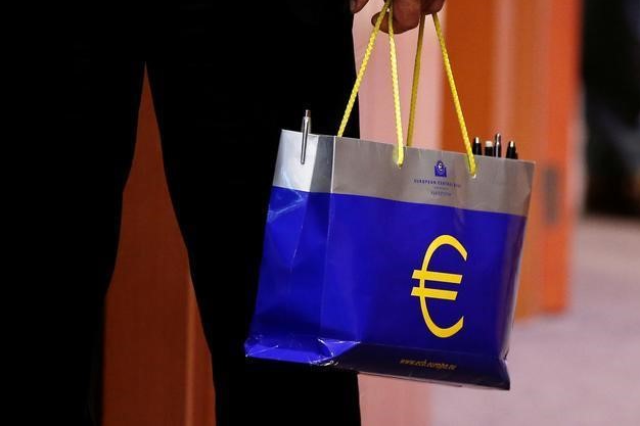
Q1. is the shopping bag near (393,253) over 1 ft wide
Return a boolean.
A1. false

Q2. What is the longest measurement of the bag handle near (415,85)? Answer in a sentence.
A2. I'd say 0.5 ft.

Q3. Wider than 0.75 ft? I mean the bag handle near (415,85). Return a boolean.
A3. false

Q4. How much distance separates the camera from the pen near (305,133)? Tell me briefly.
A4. Close to 5.5 ft.

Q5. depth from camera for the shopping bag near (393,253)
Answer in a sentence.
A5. The depth is 5.6 ft.

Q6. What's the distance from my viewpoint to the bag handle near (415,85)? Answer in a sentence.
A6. It's roughly 5.9 ft from the lens.

